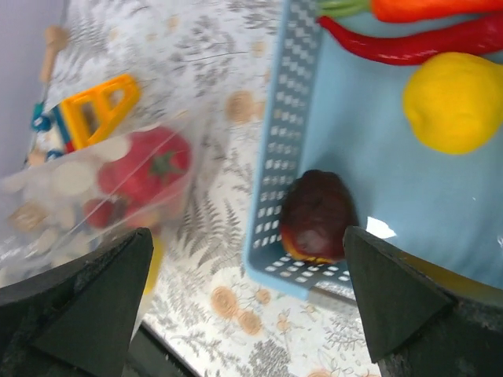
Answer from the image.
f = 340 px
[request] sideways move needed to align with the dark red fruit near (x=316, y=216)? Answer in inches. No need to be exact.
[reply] 2 inches to the right
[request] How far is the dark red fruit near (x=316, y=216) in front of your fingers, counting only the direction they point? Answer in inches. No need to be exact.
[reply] 3 inches
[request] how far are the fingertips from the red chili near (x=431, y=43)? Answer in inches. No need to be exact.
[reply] 9 inches
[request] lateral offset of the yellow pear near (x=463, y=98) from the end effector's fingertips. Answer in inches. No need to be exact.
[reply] 6 inches to the right
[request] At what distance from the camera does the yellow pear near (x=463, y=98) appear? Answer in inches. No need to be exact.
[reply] 9 inches
